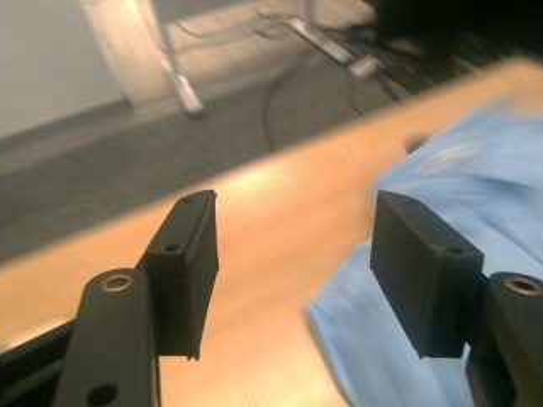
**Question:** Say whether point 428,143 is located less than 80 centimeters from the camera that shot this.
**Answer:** yes

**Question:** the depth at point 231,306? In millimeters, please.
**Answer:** roughly 330 millimeters

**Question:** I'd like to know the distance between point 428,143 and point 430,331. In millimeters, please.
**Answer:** roughly 375 millimeters

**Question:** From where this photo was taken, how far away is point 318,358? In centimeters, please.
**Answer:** roughly 29.5 centimeters

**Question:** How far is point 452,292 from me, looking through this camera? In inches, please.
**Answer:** roughly 3.0 inches

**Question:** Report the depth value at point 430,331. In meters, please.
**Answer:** roughly 0.079 meters

